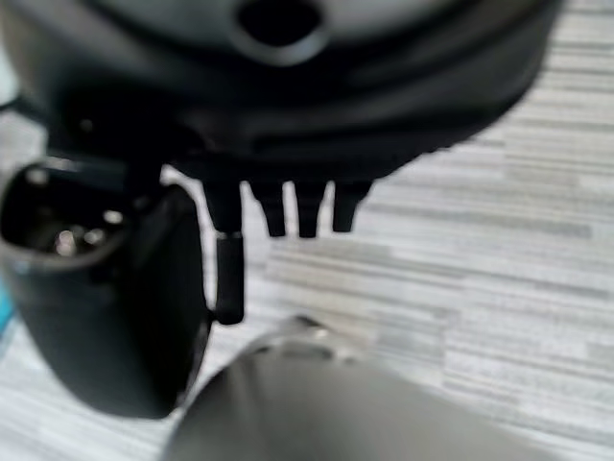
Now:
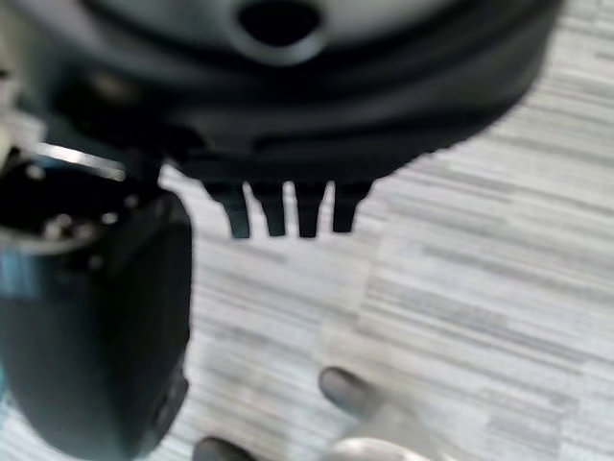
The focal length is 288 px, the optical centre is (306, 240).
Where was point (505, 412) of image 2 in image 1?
[395, 334]
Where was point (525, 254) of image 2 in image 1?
[408, 197]
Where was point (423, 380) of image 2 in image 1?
[326, 316]
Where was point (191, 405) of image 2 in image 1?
hidden
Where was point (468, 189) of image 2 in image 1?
hidden
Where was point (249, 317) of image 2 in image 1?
hidden
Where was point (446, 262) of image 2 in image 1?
hidden
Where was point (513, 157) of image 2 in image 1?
hidden
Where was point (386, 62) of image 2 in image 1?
on the gripper
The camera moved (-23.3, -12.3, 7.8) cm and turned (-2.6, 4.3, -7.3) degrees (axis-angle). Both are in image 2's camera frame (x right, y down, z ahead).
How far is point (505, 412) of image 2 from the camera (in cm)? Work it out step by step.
Match in image 1: (395, 334)
Lens distortion: small
With the camera's turn undone = (395, 334) rotated by (2.6, -4.3, 7.3) degrees = (359, 327)
Shift in x = 359 - 505 = -146 px
Pixels from centre = 359 - 306 = 53 px
Depth = (focal length · move right - pixels from centre · move ahead) / shift = (288 · (-23.3) - 53 · 7.8) / (-146) = (-6710.4 - 413.4) / (-146) = -7123.8 / (-146) = 48.8 cm
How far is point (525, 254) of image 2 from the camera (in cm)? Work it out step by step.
Match in image 1: (408, 197)
Lens distortion: small
With the camera's turn undone = (408, 197) rotated by (2.6, -4.3, 7.3) degrees = (390, 197)
Shift in x = 390 - 525 = -135 px
Pixels from centre = 390 - 306 = 84 px
Depth = (focal length · move right - pixels from centre · move ahead) / shift = (288 · (-23.3) - 84 · 7.8) / (-135) = (-6710.4 - 655.2) / (-135) = -7365.6 / (-135) = 54.6 cm
